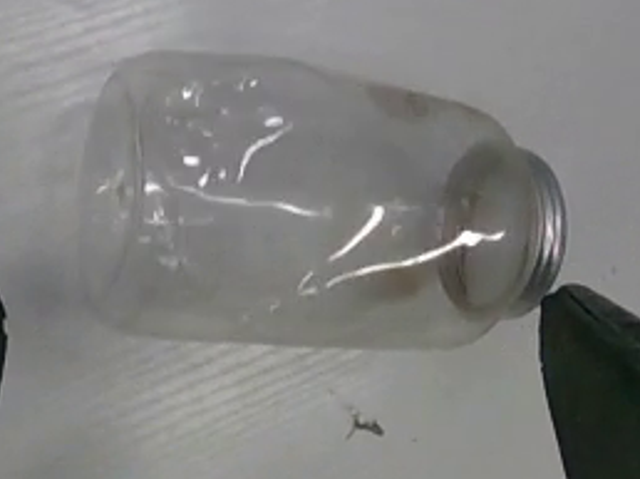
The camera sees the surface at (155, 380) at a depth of 28.5 cm.
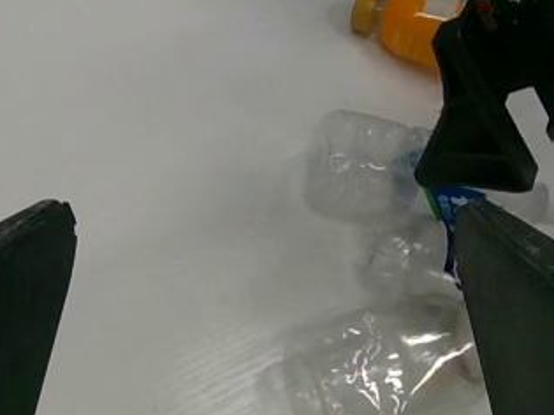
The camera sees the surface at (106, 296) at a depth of 44.2 cm.
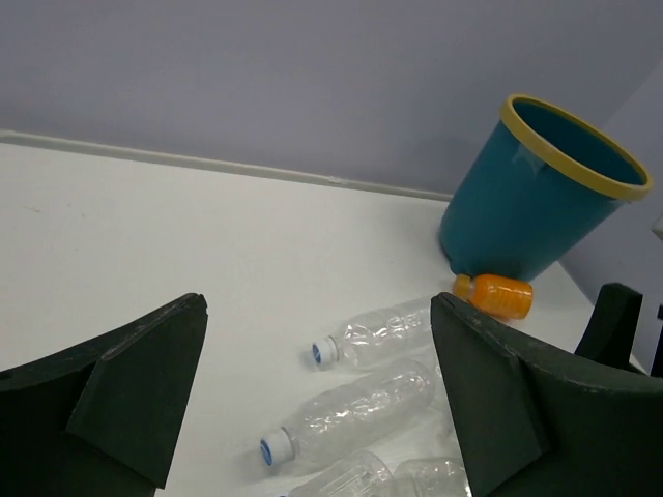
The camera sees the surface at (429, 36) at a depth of 67.1 cm.
